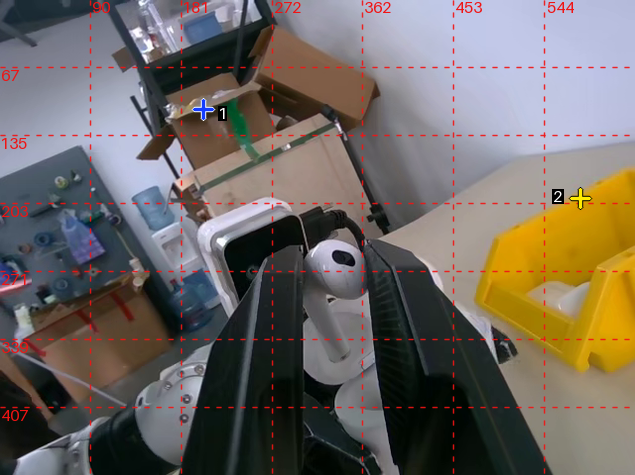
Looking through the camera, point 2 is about 36.4 cm away.
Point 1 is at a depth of 102.8 cm.
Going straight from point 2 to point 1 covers 90.7 cm.
